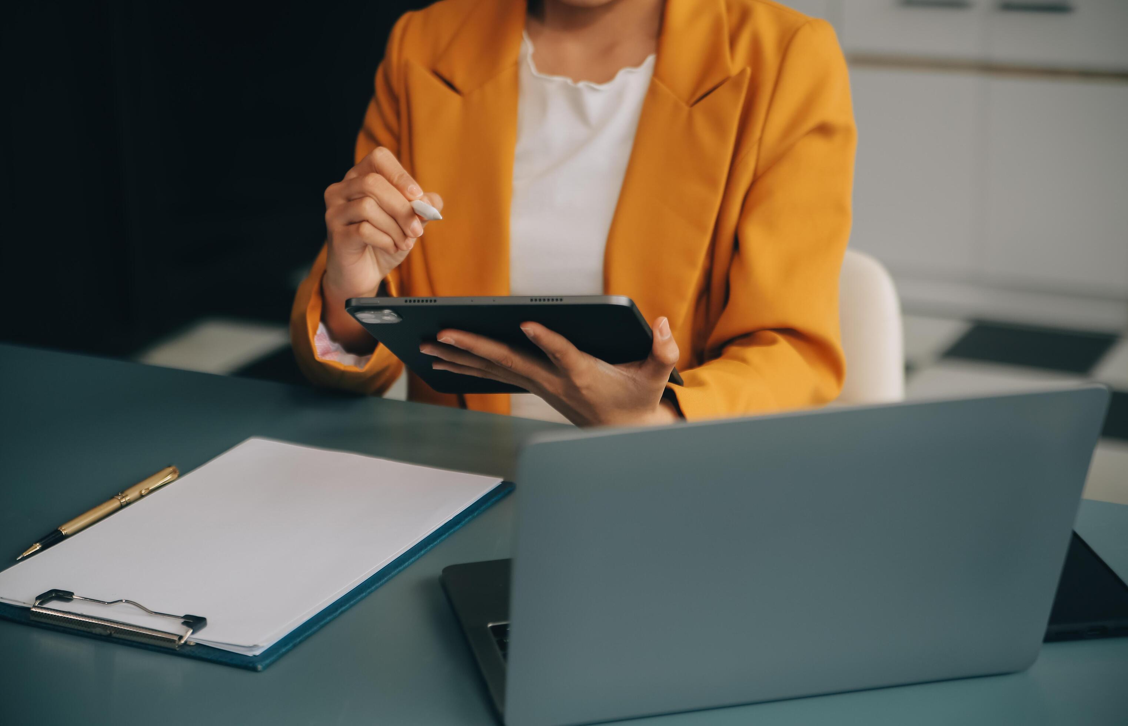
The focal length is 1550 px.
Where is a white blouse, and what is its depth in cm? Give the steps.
Position in the image: (558, 189)
Edges: (515, 413), (646, 57)
Size in pixels = √((646 − 515)² + (413 − 57)²) = 379 px
Actual size ≈ 35.6 cm
Depth = focal length × actual size / size in pixels = 1550 × 35.6 / 379 = 145.6 cm
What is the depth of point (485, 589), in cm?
100.7
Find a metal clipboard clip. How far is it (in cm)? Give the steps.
Position in the image: (114, 623)
Edges: (33, 605), (206, 623)
Size in pixels = √((206 − 33)² + (623 − 605)²) = 174 px
Actual size ≈ 10.9 cm
Depth = focal length × actual size / size in pixels = 1550 × 10.9 / 174 = 97.1 cm
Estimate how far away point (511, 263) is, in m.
1.469
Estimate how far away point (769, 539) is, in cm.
85.7
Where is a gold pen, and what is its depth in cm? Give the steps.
Position in the image: (104, 510)
Edges: (16, 558), (178, 469)
Size in pixels = √((178 − 16)² + (558 − 469)²) = 185 px
Actual size ≈ 13.3 cm
Depth = focal length × actual size / size in pixels = 1550 × 13.3 / 185 = 111.4 cm
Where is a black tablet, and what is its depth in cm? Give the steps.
Position in the image: (503, 325)
Edges: (345, 309), (650, 329)
Size in pixels = √((650 − 345)² + (329 − 309)²) = 306 px
Actual size ≈ 21.6 cm
Depth = focal length × actual size / size in pixels = 1550 × 21.6 / 306 = 109.4 cm
